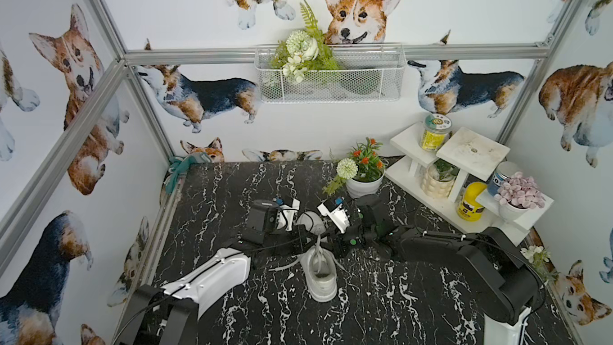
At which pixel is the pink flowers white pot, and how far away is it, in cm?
(518, 194), 80.3 cm
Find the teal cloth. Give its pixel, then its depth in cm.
(179, 165), 120.3 cm
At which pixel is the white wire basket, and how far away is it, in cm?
(364, 72), 85.7 cm
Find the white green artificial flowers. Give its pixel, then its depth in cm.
(302, 52), 80.1 cm
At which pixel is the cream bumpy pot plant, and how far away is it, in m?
(437, 183), 1.064 m
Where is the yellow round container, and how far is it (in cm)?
(470, 210), 100.5 cm
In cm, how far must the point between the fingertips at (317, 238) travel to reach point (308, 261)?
6.7
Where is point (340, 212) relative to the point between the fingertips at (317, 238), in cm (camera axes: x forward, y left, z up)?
-3.2, -5.8, 6.9
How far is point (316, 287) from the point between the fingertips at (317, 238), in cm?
12.3
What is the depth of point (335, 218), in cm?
83.6
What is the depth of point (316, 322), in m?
0.871
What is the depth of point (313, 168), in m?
1.224
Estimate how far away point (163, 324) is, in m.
0.488
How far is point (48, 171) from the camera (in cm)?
65.0
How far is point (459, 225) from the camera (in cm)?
104.8
